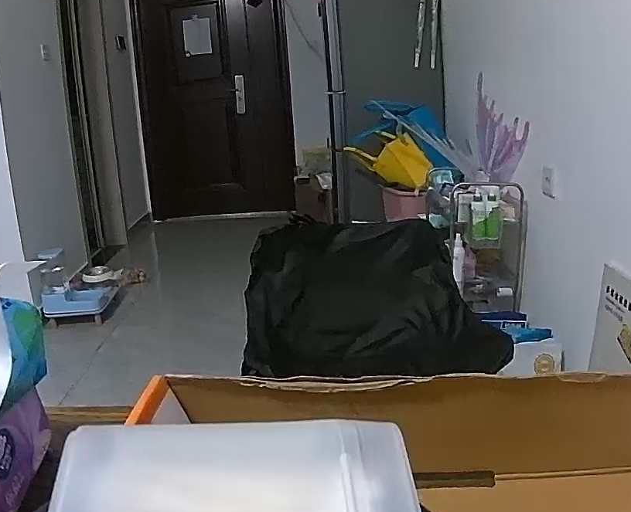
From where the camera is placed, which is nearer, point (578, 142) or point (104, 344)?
point (578, 142)

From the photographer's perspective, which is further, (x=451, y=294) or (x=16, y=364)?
(x=451, y=294)

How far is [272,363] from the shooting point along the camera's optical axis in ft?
3.95

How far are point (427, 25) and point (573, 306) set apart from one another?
174.4 cm

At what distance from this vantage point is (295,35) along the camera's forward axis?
4333mm

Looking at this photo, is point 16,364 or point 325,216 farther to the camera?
point 325,216

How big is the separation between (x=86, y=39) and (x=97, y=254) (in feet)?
4.92

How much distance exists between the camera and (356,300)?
1370 millimetres

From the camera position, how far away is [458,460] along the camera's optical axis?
314 mm

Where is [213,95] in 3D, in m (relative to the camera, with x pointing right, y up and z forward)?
(-0.772, 1.291, 4.425)

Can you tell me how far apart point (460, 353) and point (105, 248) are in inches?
118.28

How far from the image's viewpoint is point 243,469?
11.8cm

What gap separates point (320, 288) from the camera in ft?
4.50

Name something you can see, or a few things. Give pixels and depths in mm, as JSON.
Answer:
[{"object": "open cardboard box", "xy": [532, 428], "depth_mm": 307}]

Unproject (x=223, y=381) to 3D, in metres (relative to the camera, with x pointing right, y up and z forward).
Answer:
(-0.049, -0.067, 0.303)

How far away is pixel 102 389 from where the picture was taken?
194.5 centimetres

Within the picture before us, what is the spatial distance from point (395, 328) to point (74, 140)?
8.776ft

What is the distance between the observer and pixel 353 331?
135.3 cm
